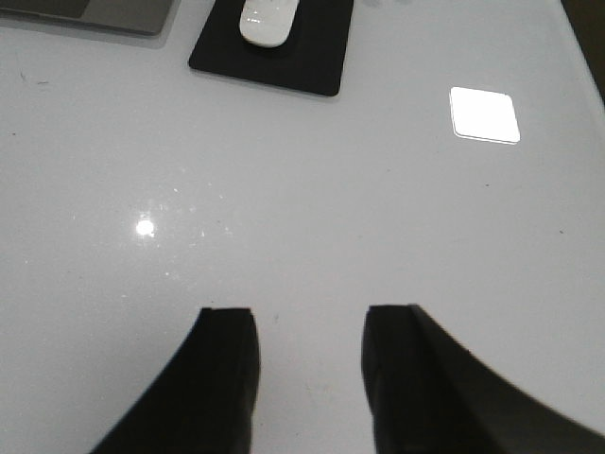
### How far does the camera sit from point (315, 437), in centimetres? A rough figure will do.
It's about 32cm away.

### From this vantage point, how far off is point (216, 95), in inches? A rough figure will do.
19in from the camera.

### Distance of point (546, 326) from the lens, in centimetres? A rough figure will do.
Its depth is about 38cm.

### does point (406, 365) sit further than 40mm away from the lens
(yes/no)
yes

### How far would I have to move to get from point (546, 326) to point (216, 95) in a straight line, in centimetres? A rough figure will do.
Best guess: 37cm.

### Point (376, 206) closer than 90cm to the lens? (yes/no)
yes

